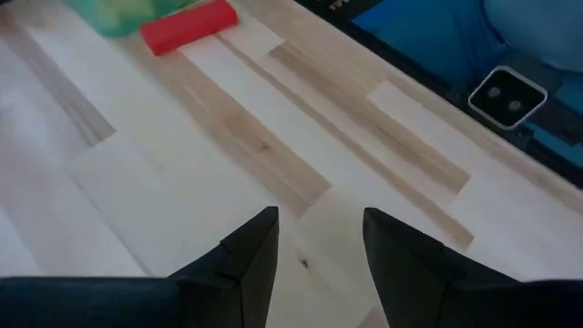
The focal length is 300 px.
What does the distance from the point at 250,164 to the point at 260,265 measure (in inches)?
6.30

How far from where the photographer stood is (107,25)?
0.917ft

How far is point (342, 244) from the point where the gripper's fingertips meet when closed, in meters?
0.103

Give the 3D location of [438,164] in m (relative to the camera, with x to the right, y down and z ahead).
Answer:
(0.118, -0.002, 0.239)

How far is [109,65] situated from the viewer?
0.878 feet

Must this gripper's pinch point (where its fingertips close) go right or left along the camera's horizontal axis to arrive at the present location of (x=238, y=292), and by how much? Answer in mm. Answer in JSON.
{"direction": "left", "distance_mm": 21}

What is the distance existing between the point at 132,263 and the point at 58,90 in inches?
6.78

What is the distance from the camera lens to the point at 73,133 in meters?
0.231

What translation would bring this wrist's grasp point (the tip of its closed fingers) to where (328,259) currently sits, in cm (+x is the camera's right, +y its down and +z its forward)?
(1.3, 4.3, 8.9)

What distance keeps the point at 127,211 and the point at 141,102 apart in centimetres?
9.8

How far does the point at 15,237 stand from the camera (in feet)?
0.630

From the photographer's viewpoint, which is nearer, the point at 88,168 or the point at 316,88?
the point at 88,168

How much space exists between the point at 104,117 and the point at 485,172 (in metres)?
0.316

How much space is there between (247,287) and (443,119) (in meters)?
0.255

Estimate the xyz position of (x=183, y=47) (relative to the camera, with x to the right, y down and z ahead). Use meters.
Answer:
(-0.107, -0.115, 0.284)

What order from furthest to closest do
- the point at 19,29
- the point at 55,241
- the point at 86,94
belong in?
the point at 19,29
the point at 86,94
the point at 55,241

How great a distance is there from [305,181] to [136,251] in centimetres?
12.5

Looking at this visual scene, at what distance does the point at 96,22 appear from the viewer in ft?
0.923

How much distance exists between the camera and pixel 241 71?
0.274 metres

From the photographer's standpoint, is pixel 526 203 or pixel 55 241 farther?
pixel 526 203

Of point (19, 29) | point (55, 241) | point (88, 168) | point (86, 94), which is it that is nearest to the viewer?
point (55, 241)

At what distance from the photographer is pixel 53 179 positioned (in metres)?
0.212

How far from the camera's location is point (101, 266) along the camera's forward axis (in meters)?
0.187

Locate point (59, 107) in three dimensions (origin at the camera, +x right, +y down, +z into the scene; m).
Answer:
(-0.195, -0.049, 0.242)

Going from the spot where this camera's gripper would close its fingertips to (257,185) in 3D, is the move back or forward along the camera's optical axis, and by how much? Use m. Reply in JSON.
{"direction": "forward", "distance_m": 0.111}

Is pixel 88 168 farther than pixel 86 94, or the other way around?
pixel 86 94

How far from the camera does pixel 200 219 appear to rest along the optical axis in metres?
0.206
